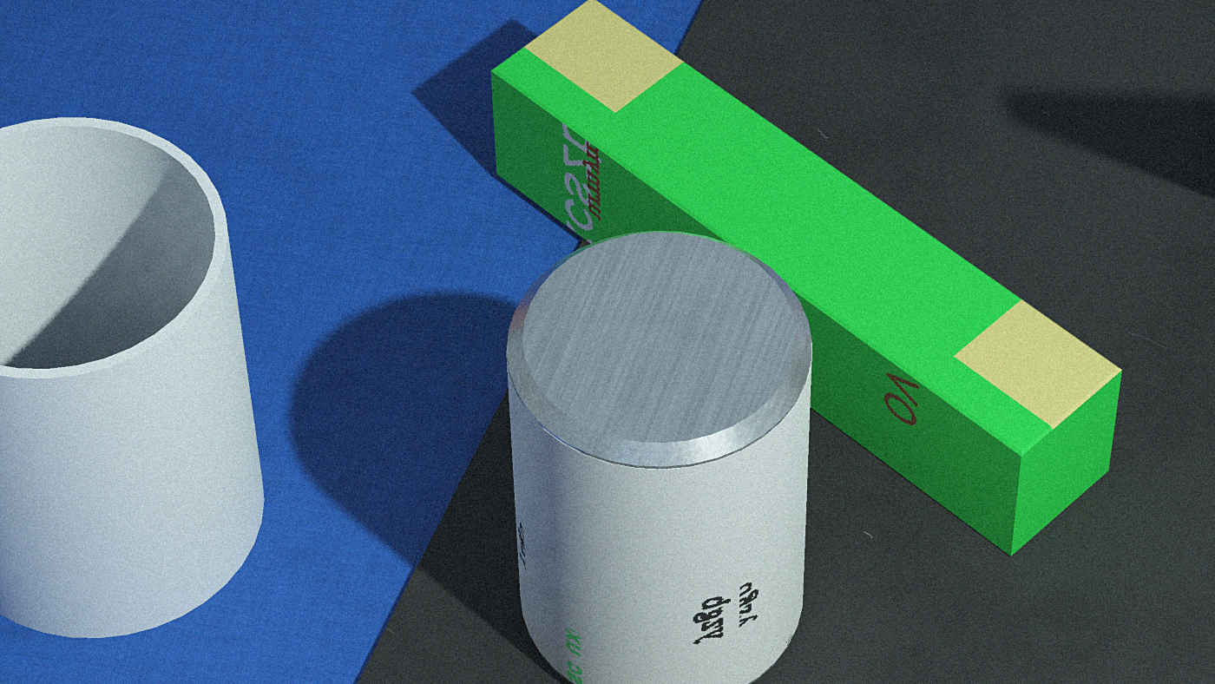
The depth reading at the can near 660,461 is 92.7 centimetres.
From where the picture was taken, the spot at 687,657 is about 98.8 centimetres away.
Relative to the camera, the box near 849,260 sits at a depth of 104.7 centimetres.
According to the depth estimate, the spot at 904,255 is 104.8 centimetres from the camera.
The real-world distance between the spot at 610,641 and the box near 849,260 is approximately 13.1 centimetres.
